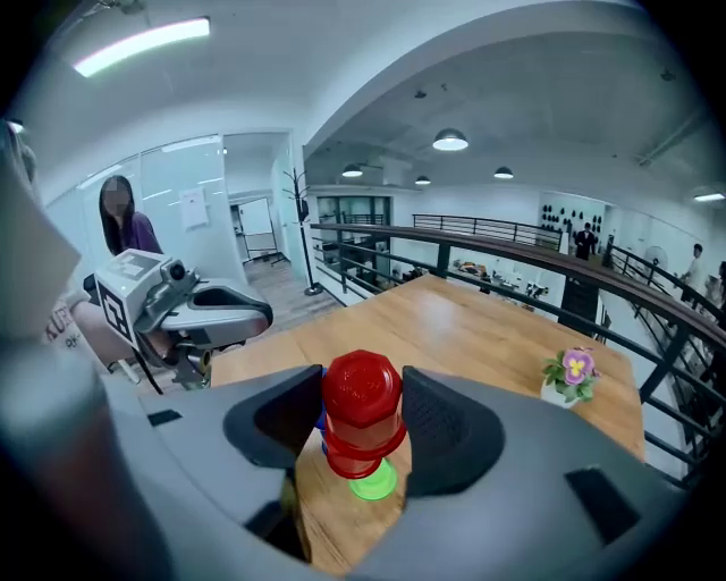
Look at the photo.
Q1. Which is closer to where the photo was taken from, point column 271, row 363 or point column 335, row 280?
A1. point column 271, row 363

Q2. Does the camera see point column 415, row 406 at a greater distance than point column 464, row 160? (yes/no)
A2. no

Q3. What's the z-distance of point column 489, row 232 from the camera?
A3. 4.75 metres

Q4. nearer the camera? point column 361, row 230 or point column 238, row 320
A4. point column 238, row 320

